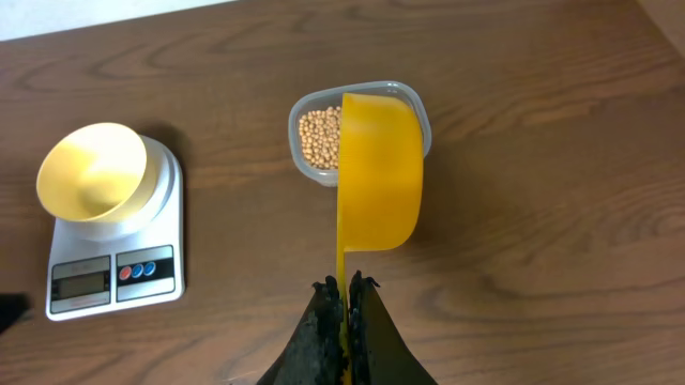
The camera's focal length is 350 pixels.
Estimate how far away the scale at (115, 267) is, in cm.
43.0
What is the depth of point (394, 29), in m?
0.561
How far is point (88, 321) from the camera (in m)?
0.394
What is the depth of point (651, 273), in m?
0.395
